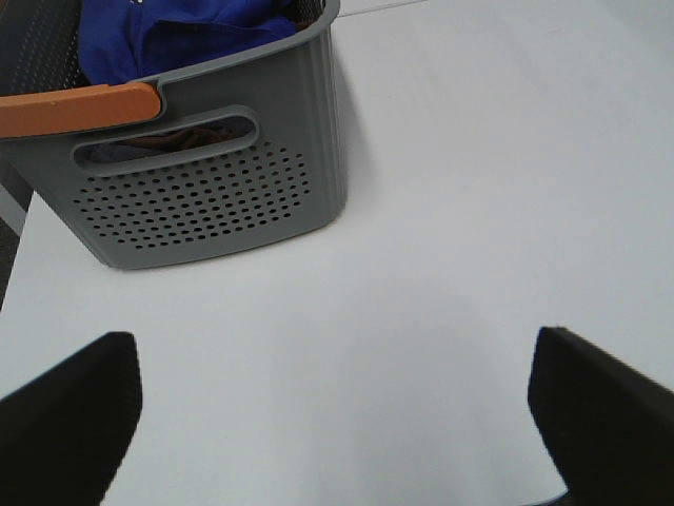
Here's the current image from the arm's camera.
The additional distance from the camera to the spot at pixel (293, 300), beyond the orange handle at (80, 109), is 123mm.
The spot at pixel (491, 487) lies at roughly 324mm from the camera.
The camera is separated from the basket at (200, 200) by 389mm.
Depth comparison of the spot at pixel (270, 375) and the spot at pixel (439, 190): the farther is the spot at pixel (439, 190).
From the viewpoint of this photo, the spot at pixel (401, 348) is 387mm away.
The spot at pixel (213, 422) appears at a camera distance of 368mm.
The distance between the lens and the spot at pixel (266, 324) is 412mm.
